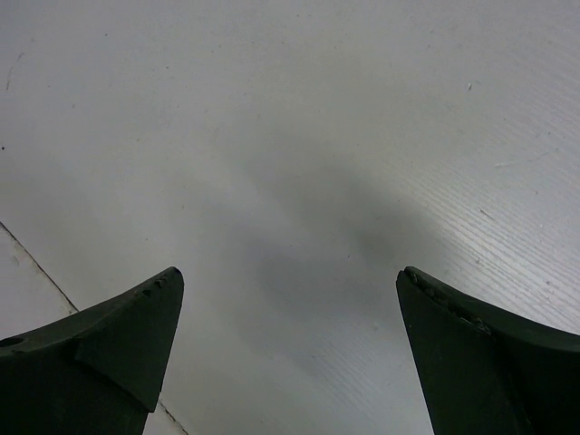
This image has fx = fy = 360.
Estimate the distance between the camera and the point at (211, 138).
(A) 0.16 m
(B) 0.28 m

B

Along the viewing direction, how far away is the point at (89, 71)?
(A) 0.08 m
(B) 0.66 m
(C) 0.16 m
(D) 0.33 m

D

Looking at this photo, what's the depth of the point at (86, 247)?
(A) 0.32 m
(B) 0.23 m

A

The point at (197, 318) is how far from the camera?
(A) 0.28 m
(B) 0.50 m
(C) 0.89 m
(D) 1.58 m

A

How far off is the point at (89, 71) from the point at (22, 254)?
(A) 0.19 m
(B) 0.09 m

A

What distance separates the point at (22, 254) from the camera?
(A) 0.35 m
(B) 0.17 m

A

